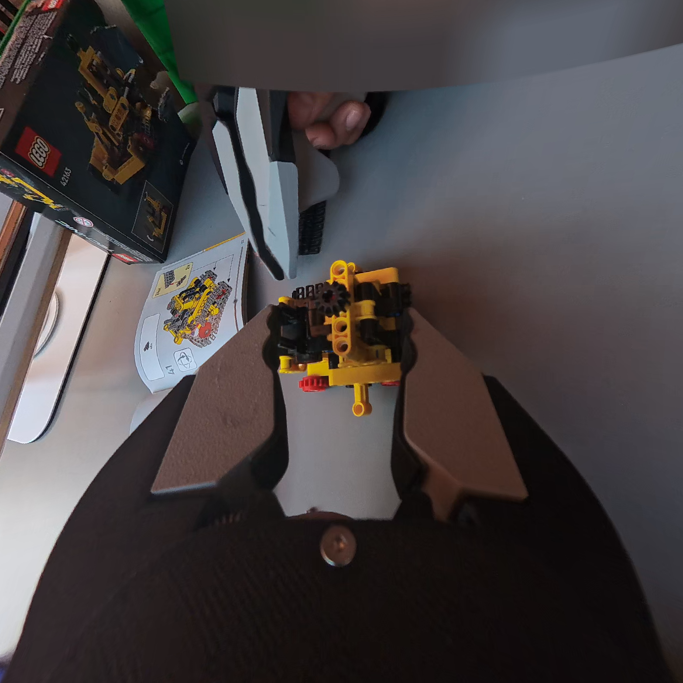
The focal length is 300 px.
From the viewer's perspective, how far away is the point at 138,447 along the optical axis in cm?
7.0

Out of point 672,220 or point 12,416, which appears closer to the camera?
point 672,220

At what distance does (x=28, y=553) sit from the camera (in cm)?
24.3

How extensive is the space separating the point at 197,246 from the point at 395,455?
0.873 ft

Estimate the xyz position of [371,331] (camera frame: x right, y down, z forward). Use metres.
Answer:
(0.012, -0.004, 0.123)

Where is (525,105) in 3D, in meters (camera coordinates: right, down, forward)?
(0.116, -0.150, 0.186)

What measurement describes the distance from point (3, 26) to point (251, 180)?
7.335 ft

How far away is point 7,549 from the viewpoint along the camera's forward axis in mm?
253

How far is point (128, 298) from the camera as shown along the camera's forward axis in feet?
0.933

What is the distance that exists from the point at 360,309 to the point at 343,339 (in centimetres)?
1.5

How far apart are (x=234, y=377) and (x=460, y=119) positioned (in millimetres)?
228

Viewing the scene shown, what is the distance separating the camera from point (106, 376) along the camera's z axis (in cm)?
26.6

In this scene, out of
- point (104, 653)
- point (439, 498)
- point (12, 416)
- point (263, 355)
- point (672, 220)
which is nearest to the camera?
point (104, 653)

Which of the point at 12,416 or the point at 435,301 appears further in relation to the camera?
the point at 12,416

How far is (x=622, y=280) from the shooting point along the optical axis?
0.475 feet

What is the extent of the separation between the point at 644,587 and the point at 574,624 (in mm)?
125

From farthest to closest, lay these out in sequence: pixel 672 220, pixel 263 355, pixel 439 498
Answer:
pixel 672 220, pixel 263 355, pixel 439 498

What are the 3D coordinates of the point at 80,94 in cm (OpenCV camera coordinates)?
(-18.2, -17.2, 20.4)

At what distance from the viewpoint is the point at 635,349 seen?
0.136m

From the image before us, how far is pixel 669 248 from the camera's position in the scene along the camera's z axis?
141 millimetres

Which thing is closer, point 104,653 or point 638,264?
point 104,653

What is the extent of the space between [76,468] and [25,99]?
0.864ft

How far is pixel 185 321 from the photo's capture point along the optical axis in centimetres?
22.3
